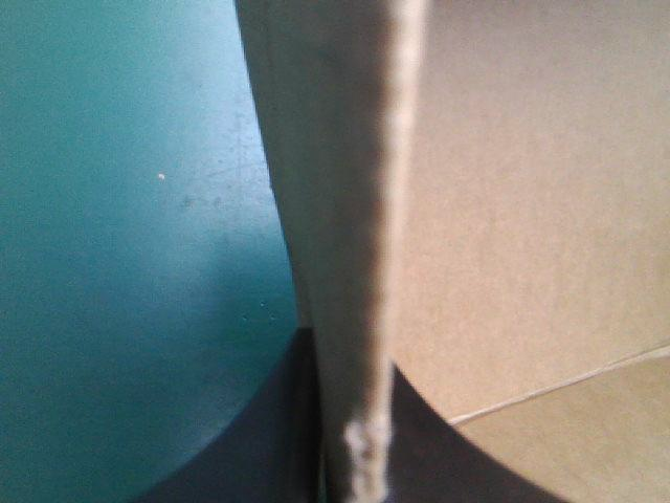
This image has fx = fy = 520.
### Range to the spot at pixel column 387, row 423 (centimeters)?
7.7 cm.

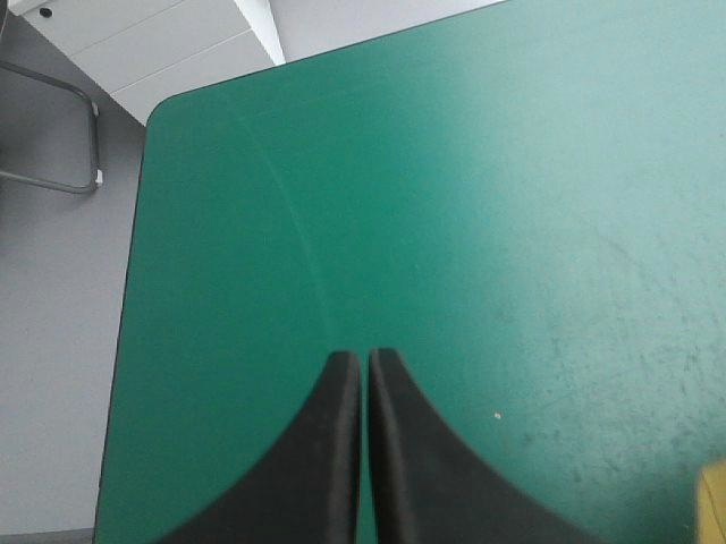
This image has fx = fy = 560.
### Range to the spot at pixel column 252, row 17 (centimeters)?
140.3 cm.

